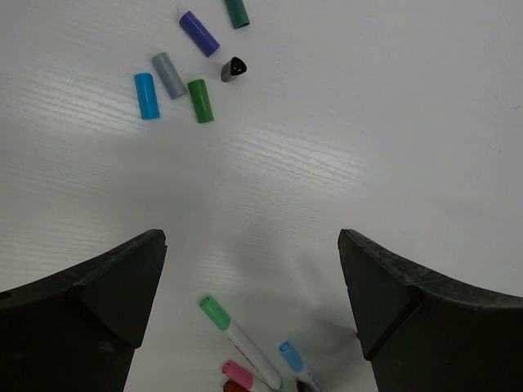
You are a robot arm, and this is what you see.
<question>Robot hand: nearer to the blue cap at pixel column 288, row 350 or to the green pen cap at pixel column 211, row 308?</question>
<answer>green pen cap</answer>
